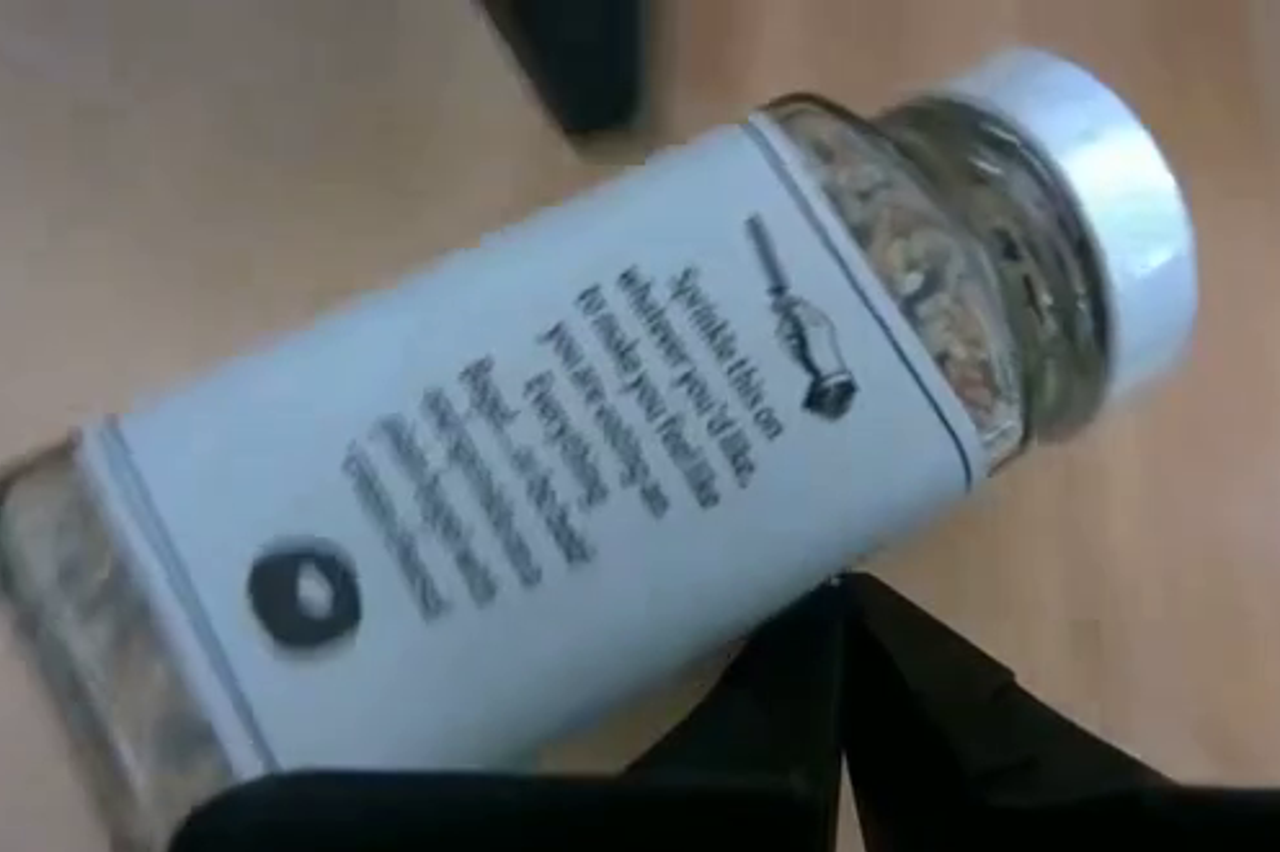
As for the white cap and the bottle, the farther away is the white cap.
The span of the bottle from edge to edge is 0.044 metres.
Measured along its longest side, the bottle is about 0.114 metres.
